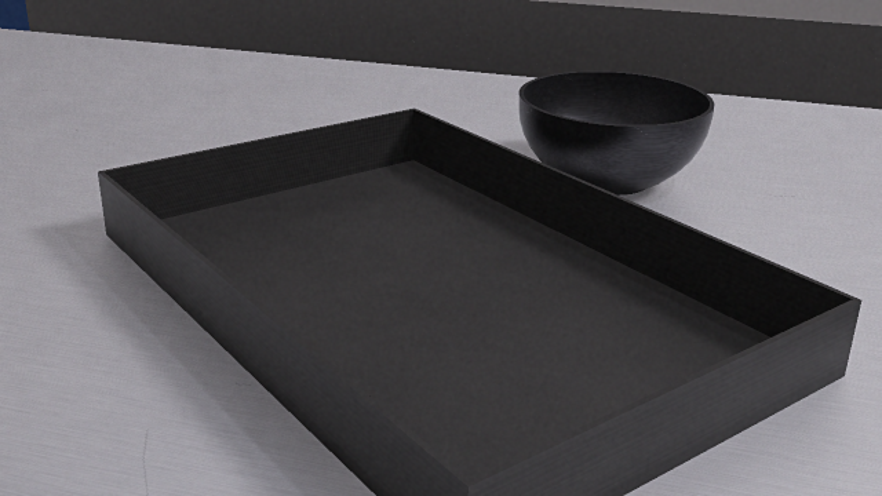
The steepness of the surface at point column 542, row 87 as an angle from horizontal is 86 degrees.
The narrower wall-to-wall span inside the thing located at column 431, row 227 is 180 mm.
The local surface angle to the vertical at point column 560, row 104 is 16 degrees.
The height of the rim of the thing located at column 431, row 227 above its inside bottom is 31 mm.
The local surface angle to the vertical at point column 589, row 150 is 13 degrees.
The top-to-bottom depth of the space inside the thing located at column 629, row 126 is 45 mm.
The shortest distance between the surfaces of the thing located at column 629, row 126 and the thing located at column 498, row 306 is 23 mm.
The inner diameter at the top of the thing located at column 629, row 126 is 101 mm.
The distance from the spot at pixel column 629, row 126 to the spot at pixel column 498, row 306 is 134 mm.
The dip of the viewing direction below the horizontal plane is 25 degrees.
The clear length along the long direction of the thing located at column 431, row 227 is 281 mm.
